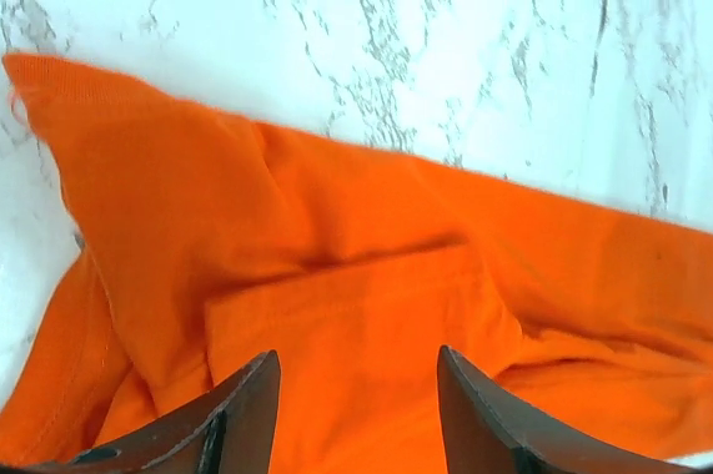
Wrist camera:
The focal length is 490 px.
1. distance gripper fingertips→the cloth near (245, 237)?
About 9.7 cm.
